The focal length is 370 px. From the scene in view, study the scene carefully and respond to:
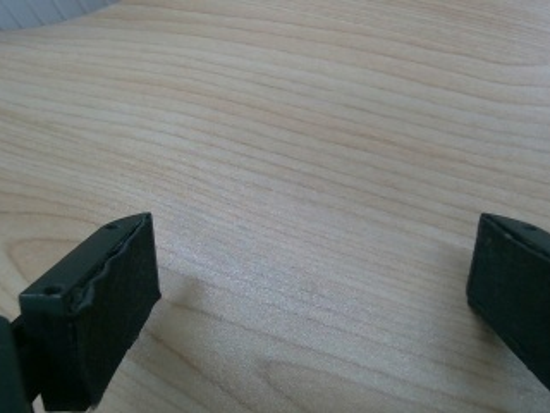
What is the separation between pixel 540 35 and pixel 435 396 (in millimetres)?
135

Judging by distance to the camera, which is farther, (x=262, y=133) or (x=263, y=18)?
(x=263, y=18)

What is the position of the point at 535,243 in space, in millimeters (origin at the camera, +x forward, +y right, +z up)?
(67, 47, -7)

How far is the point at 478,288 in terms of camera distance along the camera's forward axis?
8.2 centimetres

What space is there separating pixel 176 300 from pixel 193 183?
38 millimetres

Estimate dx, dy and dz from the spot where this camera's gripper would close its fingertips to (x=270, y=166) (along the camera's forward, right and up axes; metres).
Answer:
(0.010, -0.012, 0.020)

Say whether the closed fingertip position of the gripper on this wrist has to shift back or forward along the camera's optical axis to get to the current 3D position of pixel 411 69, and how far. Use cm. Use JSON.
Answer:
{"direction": "forward", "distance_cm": 2.4}

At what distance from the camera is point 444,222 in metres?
0.11

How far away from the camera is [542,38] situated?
0.14 metres

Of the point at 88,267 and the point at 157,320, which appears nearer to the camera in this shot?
the point at 88,267

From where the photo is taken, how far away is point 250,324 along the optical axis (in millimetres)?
100

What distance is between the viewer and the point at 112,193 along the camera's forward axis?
124 millimetres

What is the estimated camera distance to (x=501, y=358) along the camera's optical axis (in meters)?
0.09

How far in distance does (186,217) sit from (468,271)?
0.273 feet

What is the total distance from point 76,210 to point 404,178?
106 mm

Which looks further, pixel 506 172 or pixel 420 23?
pixel 420 23

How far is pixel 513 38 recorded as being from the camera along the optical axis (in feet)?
0.46

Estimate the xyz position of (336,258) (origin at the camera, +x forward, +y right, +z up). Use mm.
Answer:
(106, 17, -15)

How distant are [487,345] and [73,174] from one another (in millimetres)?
136

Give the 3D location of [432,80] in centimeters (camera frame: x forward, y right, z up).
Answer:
(13.3, 5.7, 4.5)

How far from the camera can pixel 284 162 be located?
123 millimetres

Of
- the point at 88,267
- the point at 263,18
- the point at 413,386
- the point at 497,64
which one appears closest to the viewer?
the point at 88,267

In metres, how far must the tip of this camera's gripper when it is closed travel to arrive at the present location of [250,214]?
0.02

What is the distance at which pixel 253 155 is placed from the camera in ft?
0.41

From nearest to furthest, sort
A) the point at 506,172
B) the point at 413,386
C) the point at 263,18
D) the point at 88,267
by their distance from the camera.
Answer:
the point at 88,267, the point at 413,386, the point at 506,172, the point at 263,18

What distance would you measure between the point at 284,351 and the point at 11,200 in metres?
0.10

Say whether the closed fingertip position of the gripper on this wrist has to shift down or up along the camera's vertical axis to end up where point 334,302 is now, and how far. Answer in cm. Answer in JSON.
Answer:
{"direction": "down", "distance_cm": 1.9}
